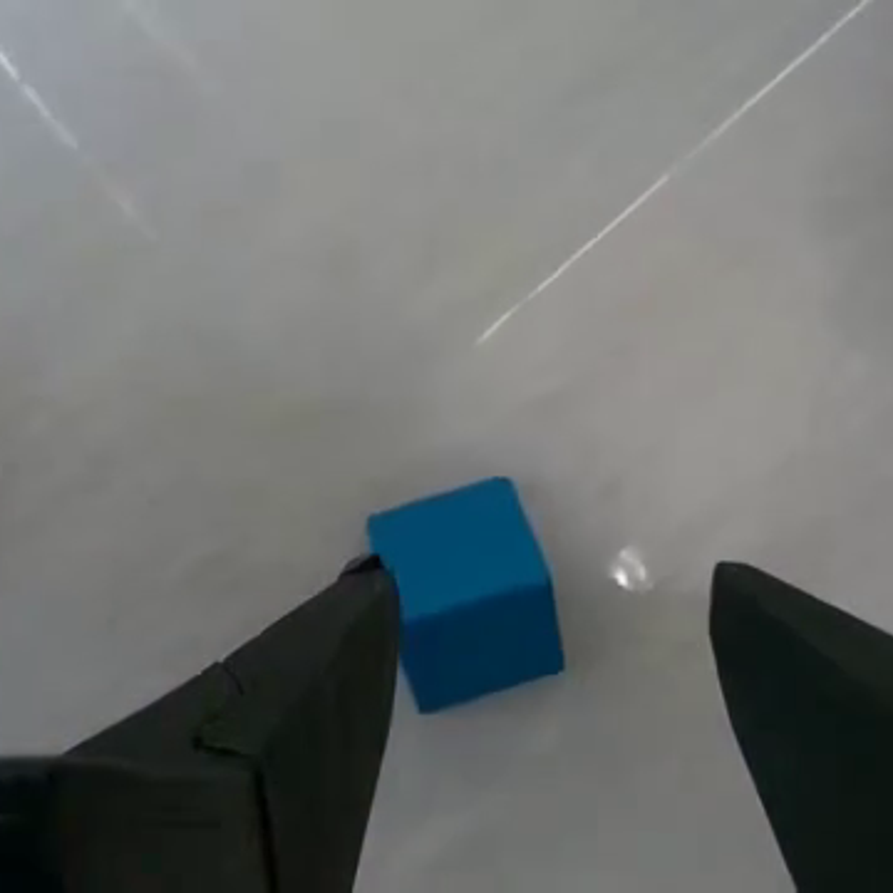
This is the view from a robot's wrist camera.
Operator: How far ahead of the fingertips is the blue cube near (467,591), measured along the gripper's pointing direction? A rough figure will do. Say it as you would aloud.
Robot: thirty millimetres
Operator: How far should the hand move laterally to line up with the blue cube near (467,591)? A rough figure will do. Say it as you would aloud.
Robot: fourteen millimetres to the left
